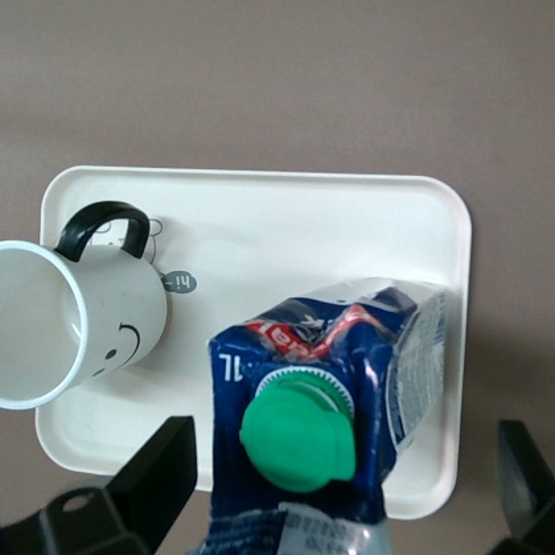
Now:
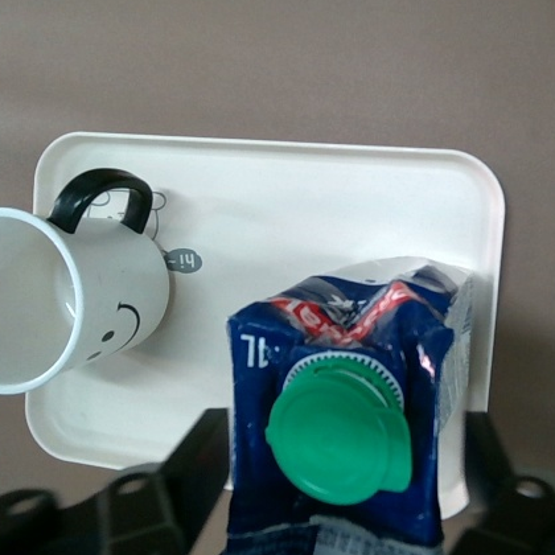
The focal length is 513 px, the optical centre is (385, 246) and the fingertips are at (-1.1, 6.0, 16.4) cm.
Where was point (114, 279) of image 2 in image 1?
[115, 302]
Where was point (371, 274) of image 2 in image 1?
[343, 294]
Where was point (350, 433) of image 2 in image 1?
[306, 433]
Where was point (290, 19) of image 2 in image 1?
[272, 57]
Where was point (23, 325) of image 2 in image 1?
[33, 346]
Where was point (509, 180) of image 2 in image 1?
[475, 202]
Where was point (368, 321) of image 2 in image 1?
[329, 339]
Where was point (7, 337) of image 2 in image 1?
[19, 357]
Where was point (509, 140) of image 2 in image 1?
[475, 165]
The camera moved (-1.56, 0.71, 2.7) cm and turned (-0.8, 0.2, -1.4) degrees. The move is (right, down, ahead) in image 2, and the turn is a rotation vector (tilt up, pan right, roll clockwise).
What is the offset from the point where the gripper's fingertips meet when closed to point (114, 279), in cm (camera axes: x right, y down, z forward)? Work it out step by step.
In image 1: (115, 302)
Lens distortion: small
Corrected for the turn = (115, 302) rotated by (0.8, -0.2, 1.4) degrees = (112, 288)
Parallax in y = 288 - 279 = 9 px, too small to triangulate
Depth by eye ≈ 27.8 cm
Right of the camera = (x - centre x) × depth / focal length = (114 - 385) × 27.8 / 513 = -14.7 cm
Down from the camera = (y - centre y) × depth / focal length = (279 - 246) × 27.8 / 513 = 1.8 cm
From the fingertips = (right, down, depth) - fingertips = (-14.7, 1.8, 27.8) - (-1.1, 6.0, 16.4) = (-13.6, -4.2, 11.4) cm
Would the fingertips close on that exact spot? no
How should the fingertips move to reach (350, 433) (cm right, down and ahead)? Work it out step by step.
In image 1: (306, 433)
Lens distortion: small
Corrected for the turn = (306, 433) rotated by (0.8, -0.2, 1.4) degrees = (300, 423)
Parallax in x = 300 - 350 = -50 px
Pixels from centre = 300 - 385 = -85 px
Depth = (focal length × move right - pixels from centre × move ahead) / parallax = (513 × (-1.56) - (-85) × 2.7) / (-50) = (-800.28 - (-229.5)) / (-50) = -570.78 / (-50) = 11.4 cm
Right of the camera = (x - centre x) × depth / focal length = (350 - 385) × 11.4 / 513 = -0.8 cm
Down from the camera = (y - centre y) × depth / focal length = (433 - 246) × 11.4 / 513 = 4.2 cm
From the fingertips = (right, down, depth) - fingertips = (-0.8, 4.2, 11.4) - (-1.1, 6.0, 16.4) = (0.3, -1.8, -5.0) cm
Would the fingertips close on that exact spot? no
